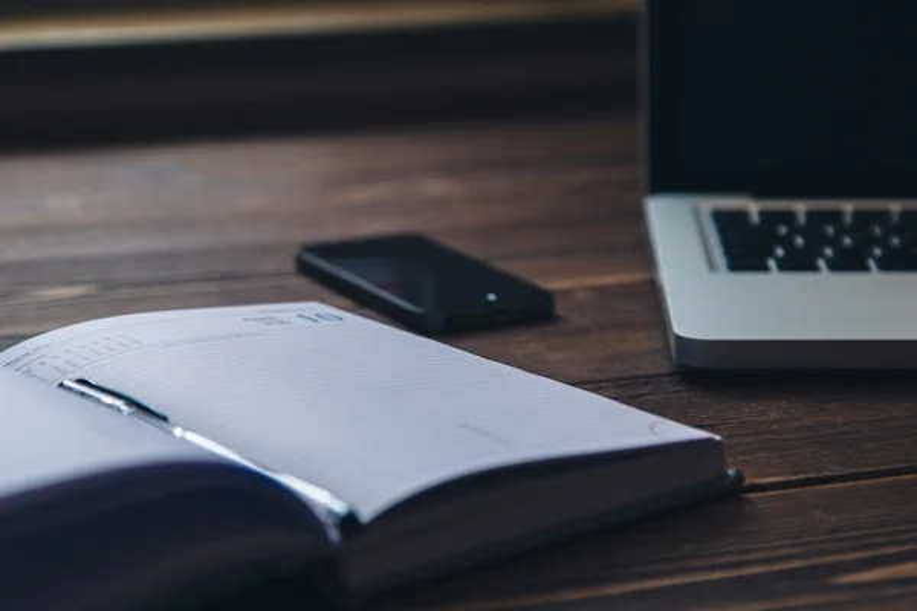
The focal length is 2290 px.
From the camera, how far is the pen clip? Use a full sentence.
The camera depth at the pen clip is 73.1 cm.

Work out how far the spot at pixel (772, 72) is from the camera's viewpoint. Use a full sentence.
The range from the camera to the spot at pixel (772, 72) is 99.2 cm.

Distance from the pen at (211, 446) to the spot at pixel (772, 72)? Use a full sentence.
The spot at pixel (772, 72) and the pen at (211, 446) are 40.1 cm apart.

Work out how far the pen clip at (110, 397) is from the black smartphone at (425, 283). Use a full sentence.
From the pen clip at (110, 397) to the black smartphone at (425, 283) it is 22.5 cm.

